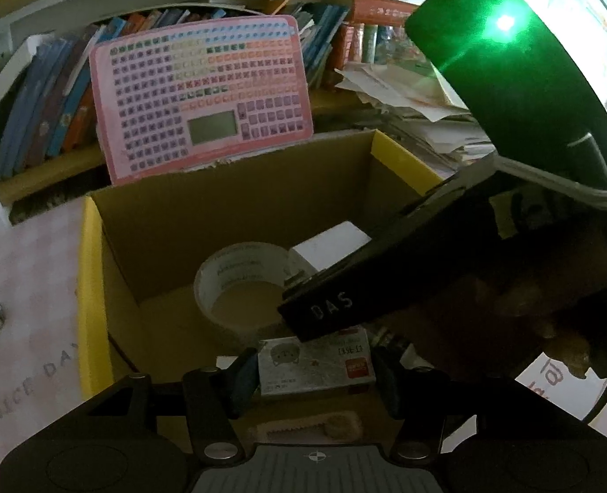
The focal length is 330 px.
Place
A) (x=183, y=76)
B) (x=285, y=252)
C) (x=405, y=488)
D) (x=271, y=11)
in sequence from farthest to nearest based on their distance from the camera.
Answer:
(x=271, y=11), (x=183, y=76), (x=285, y=252), (x=405, y=488)

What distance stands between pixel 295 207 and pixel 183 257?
0.104 m

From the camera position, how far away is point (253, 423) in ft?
0.661

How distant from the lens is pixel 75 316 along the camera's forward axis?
0.833 feet

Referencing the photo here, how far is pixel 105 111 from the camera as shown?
0.357 metres

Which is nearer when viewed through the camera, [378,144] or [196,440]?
[196,440]

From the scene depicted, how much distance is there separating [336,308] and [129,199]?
6.65 inches

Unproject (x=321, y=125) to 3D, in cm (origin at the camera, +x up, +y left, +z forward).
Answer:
(21.4, -3.0, 55.5)

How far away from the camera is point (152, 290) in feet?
0.875

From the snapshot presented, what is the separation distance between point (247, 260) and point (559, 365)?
0.315m

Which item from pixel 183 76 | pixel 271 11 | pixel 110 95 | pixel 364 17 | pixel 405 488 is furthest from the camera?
pixel 364 17

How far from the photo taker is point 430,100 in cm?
43.3

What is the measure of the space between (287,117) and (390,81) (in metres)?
0.190

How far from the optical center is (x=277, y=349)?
14.0 cm

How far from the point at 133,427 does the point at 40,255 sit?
378 millimetres

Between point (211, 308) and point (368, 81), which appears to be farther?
point (368, 81)

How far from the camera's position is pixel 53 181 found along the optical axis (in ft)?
1.247

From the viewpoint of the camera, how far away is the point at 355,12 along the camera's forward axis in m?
0.515

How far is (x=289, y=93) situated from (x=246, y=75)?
7.4 cm

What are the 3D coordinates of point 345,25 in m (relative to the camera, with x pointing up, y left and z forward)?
(0.418, -0.072, 0.513)

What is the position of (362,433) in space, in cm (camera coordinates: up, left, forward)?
(-12.3, -3.8, 18.9)

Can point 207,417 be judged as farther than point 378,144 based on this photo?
No

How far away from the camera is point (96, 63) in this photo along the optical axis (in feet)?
1.080
